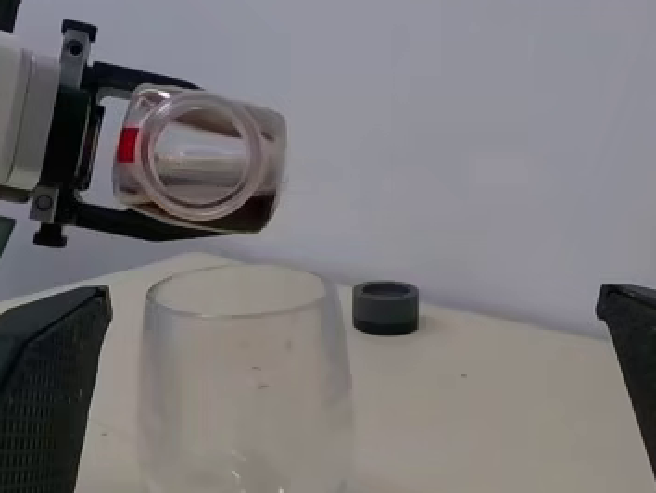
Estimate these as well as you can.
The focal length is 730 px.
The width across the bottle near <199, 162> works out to 5.1 centimetres.
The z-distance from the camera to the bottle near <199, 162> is 22.1 centimetres.
